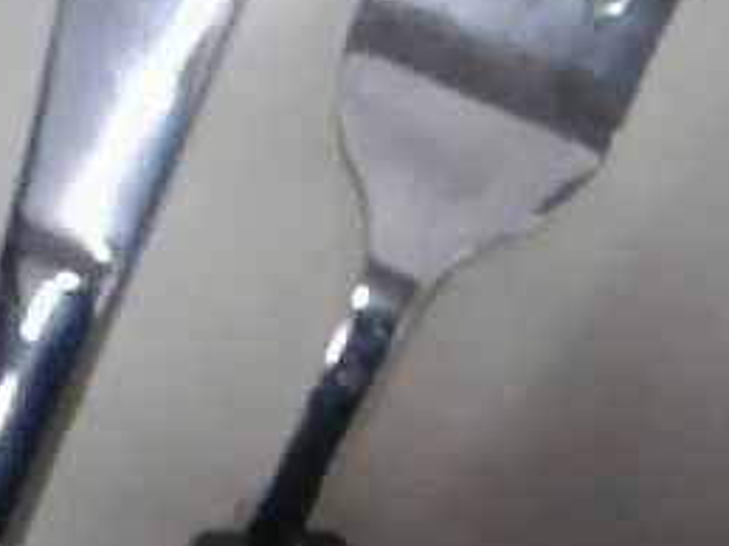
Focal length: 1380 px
the spot at pixel column 147, row 116 depth from viewpoint ... 125 mm
dist the spot at pixel column 94, row 291 to the spot at pixel column 471, row 161 ... 37 mm
the spot at pixel column 631, row 128 camera range ... 124 mm
depth at the spot at pixel column 94, row 291 ... 127 mm
sensor-to-spot at pixel column 468, row 479 distance ... 128 mm
